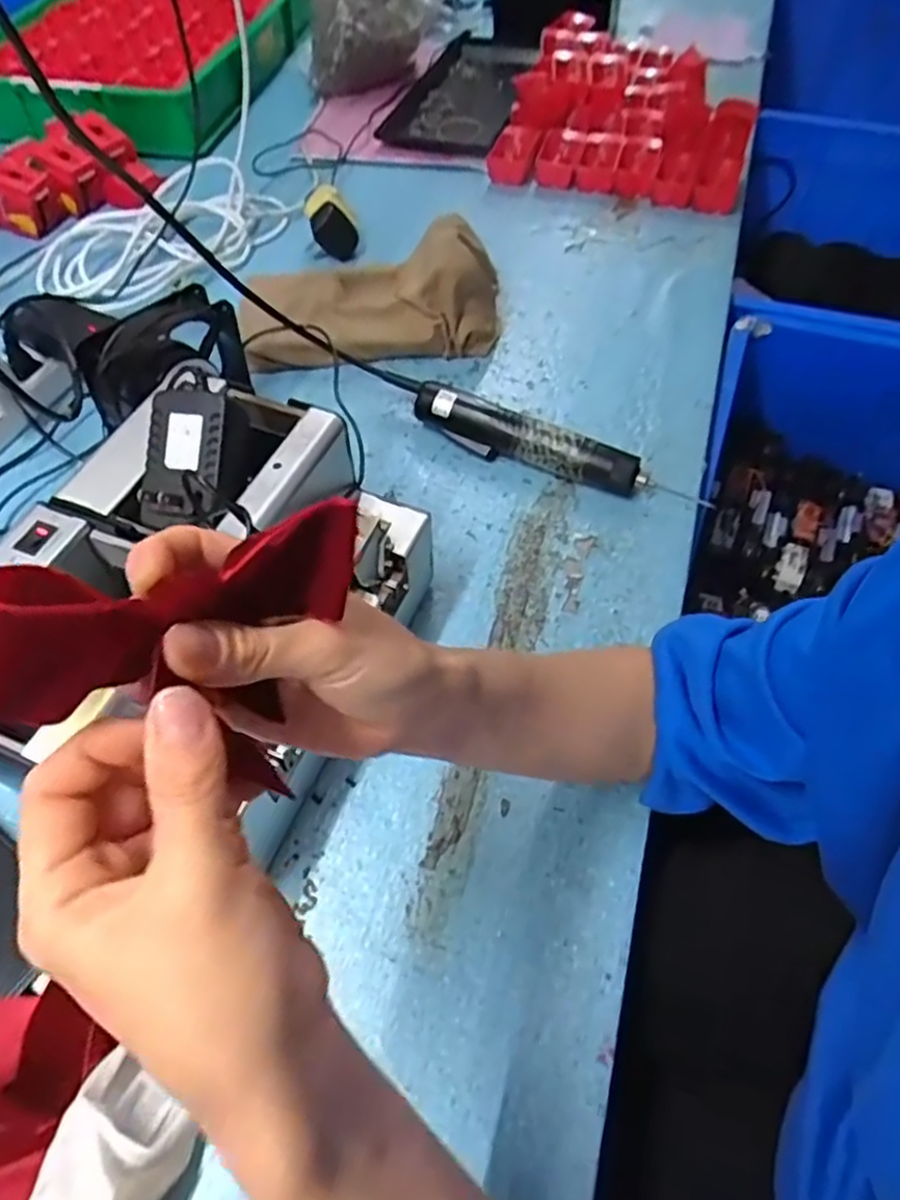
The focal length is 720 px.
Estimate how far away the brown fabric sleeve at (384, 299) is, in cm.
69.7
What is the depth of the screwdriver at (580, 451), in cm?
59.9
